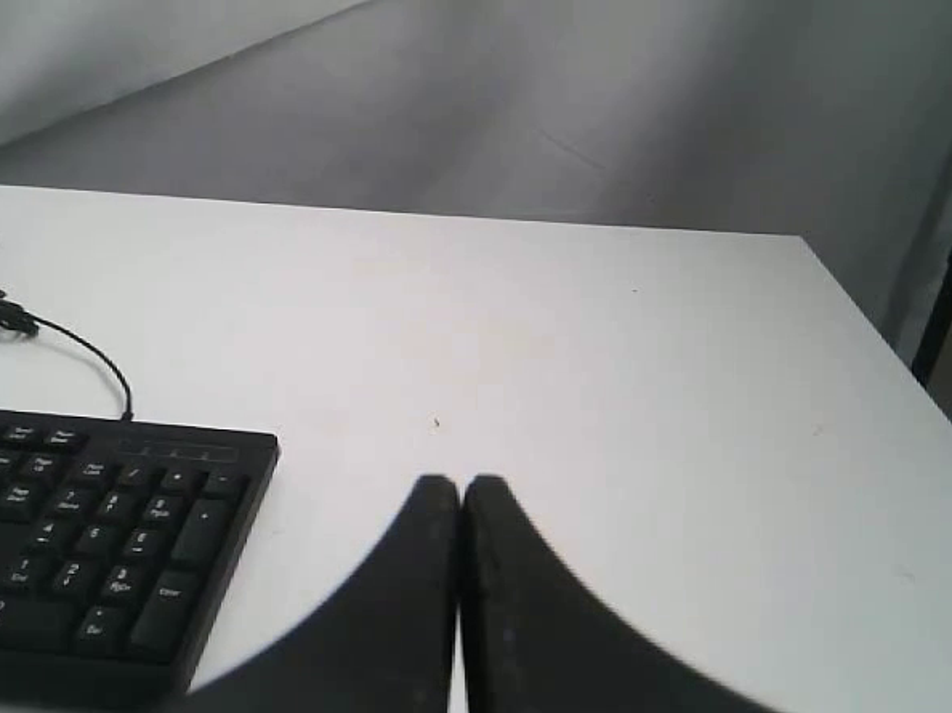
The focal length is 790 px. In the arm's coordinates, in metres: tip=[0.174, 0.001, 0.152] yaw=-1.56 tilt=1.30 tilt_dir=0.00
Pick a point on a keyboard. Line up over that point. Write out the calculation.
Keyboard: pixel (76, 543)
Going straight down, the gripper lands: below the picture
Gap right in the picture ≈ -0.142 m
Gap up in the picture ≈ 0.136 m
Picture right, in the arm's axes = (cos(yaw), sin(yaw)) = (cos(-1.56), sin(-1.56)) = (0.011, -1.000)
Picture up, in the arm's axes = (-sin(yaw), cos(yaw)) = (1.000, 0.011)
Move = gap right · picture right + gap up · picture up = -0.142 · (0.011, -1.000) + 0.136 · (1.000, 0.011) = (0.134, 0.143) m
Goal = tip + move = (0.174, 0.001) + (0.134, 0.143) = (0.308, 0.144) m
Length of the move = √(0.134² + 0.143²) = 0.196 m
Lined up to begin with (within 0.02 m)? 0.196 ≥ 0.02, so no
